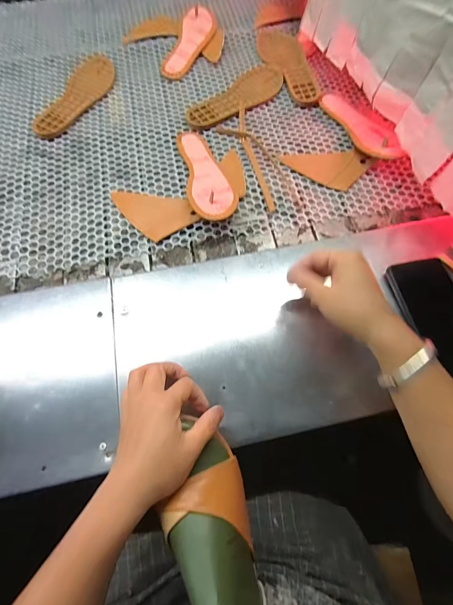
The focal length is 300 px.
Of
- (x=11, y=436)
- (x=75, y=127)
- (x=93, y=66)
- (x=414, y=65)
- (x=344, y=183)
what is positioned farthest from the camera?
(x=93, y=66)

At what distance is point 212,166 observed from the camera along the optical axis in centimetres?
51.8

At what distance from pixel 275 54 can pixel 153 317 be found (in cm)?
65.0

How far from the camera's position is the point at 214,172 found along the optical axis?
511mm

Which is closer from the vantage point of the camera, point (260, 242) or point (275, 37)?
point (260, 242)

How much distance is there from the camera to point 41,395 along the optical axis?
0.35 meters

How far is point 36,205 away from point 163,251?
0.775ft

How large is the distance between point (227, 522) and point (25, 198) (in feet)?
1.83

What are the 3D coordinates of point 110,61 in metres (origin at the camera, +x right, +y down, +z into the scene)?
(-0.250, -0.518, 0.657)

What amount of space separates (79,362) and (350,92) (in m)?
0.70

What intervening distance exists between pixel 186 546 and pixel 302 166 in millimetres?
557

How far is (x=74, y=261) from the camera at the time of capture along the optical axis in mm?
464

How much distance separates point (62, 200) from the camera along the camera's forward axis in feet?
1.69

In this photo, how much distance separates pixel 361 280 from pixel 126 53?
0.73 meters

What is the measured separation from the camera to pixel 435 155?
1.342ft

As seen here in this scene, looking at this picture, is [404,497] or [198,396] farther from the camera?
[404,497]

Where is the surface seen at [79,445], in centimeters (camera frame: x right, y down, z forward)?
(-16.3, 15.8, 33.8)

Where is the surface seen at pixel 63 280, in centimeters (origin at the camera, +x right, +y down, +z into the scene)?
(-24.3, -3.3, 45.5)

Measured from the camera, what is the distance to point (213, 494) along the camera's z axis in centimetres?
28.6

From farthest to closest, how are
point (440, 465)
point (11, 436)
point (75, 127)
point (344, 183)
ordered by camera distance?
point (75, 127) > point (344, 183) > point (11, 436) > point (440, 465)

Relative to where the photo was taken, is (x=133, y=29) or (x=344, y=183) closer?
(x=344, y=183)

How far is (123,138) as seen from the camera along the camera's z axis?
57.2cm

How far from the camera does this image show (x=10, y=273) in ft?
1.50
